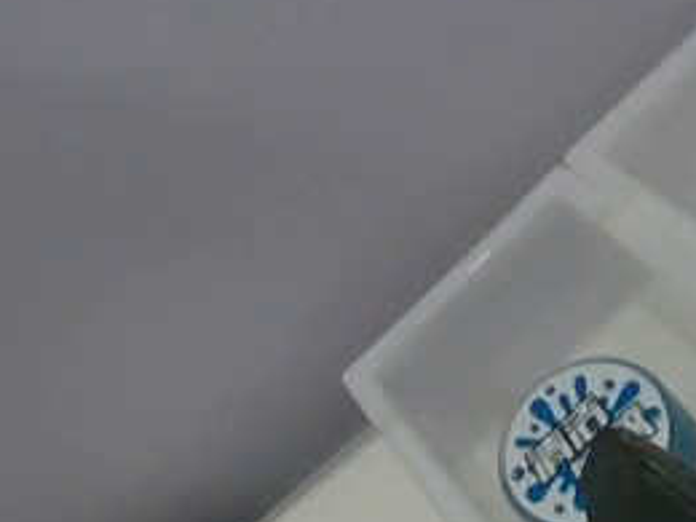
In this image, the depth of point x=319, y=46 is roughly 43 centimeters.
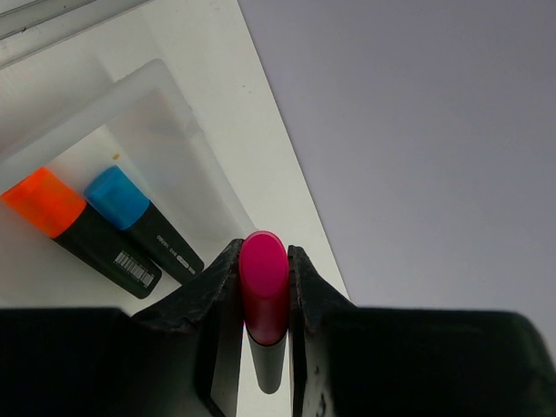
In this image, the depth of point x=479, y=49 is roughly 21 centimeters.
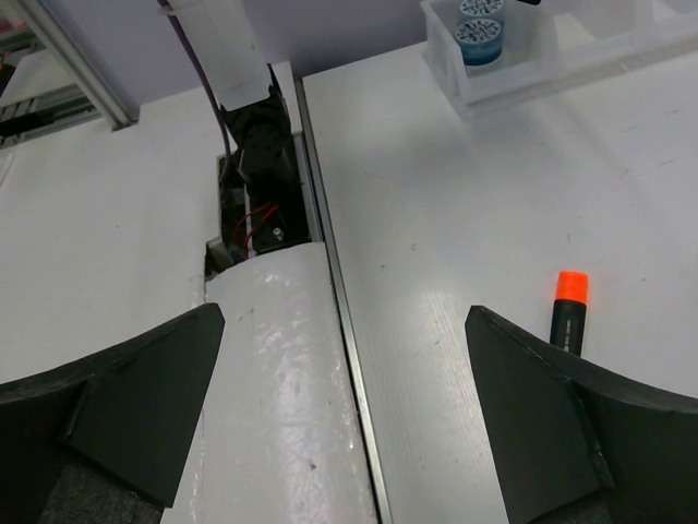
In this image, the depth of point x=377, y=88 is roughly 65 centimeters.
